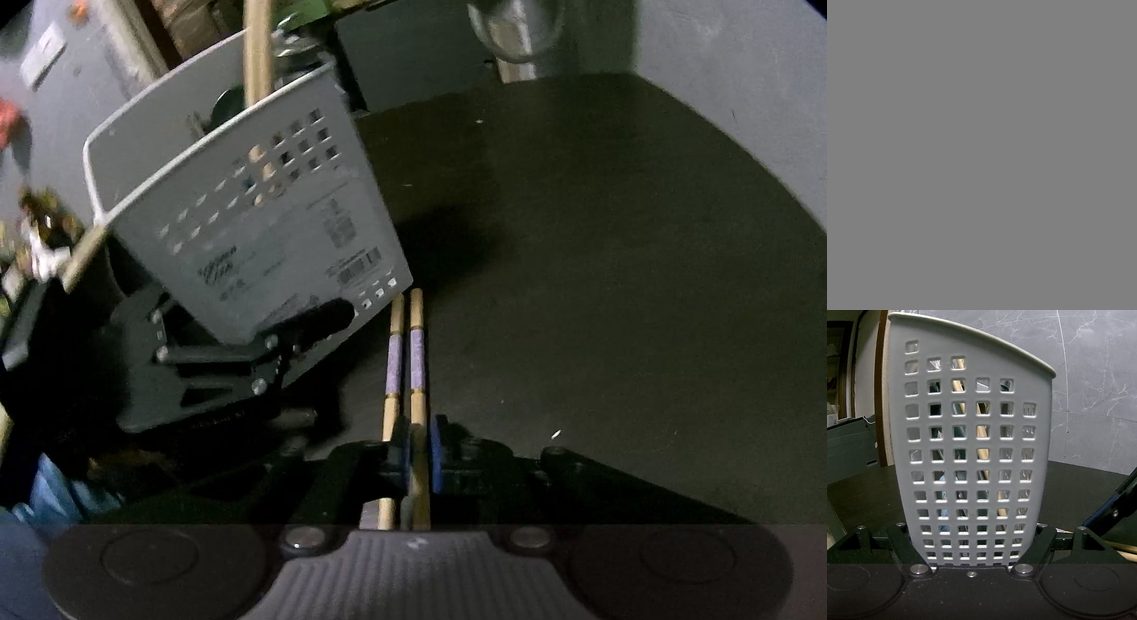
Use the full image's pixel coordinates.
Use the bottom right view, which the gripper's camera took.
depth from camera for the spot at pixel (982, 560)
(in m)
0.103 m
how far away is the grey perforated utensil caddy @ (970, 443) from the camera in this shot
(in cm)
7.8 cm
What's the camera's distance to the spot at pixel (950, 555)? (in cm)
10.2 cm
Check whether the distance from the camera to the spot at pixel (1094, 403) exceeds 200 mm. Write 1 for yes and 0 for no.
1
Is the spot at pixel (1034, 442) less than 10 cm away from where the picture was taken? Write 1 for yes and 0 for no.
1
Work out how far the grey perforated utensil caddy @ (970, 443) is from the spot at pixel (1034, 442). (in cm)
2.9 cm
